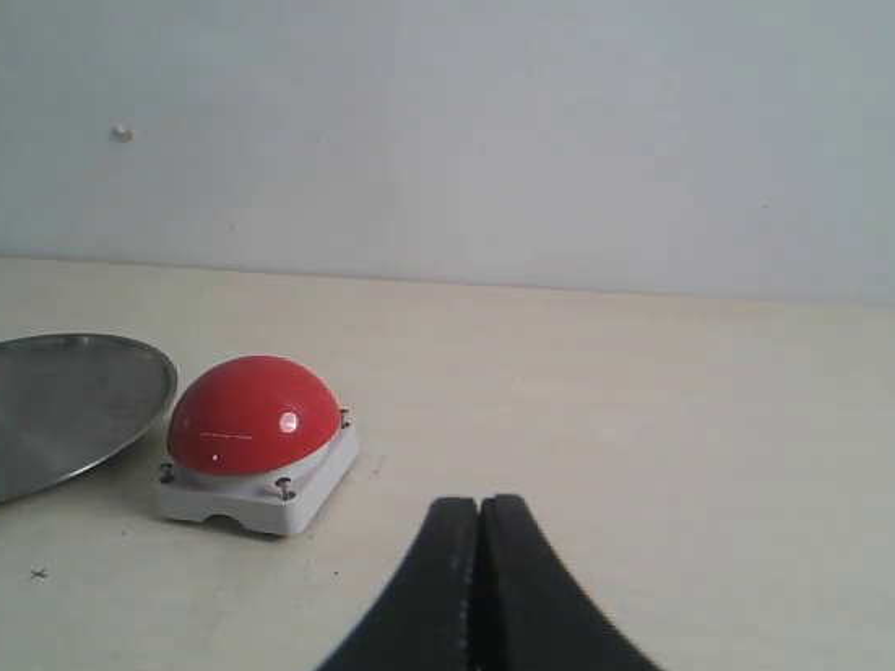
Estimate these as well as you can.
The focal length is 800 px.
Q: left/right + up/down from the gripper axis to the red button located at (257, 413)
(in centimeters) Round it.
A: Left: 11 cm and down: 11 cm.
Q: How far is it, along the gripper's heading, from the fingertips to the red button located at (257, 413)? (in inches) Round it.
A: 11 in.
